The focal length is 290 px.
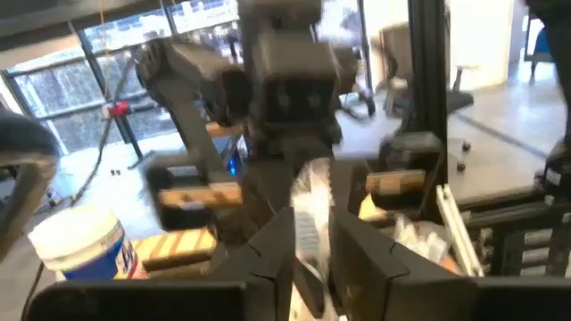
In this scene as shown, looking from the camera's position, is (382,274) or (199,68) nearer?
(382,274)

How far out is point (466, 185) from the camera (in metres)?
2.08

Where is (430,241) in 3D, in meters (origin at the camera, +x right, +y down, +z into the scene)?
(0.129, 0.071, 0.260)

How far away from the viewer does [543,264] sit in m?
0.52

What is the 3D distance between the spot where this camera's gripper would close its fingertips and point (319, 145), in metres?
0.09

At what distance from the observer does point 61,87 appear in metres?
4.56

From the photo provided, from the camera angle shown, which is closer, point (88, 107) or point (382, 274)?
point (382, 274)

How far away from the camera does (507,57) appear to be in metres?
3.63

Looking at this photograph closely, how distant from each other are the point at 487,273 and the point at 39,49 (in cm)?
593.7

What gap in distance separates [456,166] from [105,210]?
8.259ft

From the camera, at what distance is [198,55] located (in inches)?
13.69

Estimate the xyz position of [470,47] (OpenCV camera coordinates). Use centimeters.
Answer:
(233.4, -147.4, 364.0)

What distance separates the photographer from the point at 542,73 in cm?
363.7

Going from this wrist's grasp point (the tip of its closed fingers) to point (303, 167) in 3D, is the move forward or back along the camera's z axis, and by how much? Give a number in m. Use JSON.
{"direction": "forward", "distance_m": 0.068}

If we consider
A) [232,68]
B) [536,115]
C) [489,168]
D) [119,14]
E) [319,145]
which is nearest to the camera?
[319,145]

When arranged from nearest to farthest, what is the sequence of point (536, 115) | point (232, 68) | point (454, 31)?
point (232, 68) → point (536, 115) → point (454, 31)

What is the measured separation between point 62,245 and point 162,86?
0.869 feet

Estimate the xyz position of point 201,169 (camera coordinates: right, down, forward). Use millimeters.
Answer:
(-55, 4, 186)

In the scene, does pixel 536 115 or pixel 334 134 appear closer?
pixel 334 134

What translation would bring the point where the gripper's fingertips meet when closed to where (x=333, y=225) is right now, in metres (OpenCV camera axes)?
(0.005, 0.001, -0.015)

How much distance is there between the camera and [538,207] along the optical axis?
0.51 meters

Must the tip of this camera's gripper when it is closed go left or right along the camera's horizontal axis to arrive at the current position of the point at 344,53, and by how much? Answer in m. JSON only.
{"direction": "right", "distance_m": 0.024}

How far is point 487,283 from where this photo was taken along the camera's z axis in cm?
3.5

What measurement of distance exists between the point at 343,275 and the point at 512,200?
0.61 m

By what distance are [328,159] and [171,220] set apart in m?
0.11

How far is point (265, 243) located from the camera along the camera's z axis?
0.07 meters

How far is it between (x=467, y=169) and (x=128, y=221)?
9.785 feet
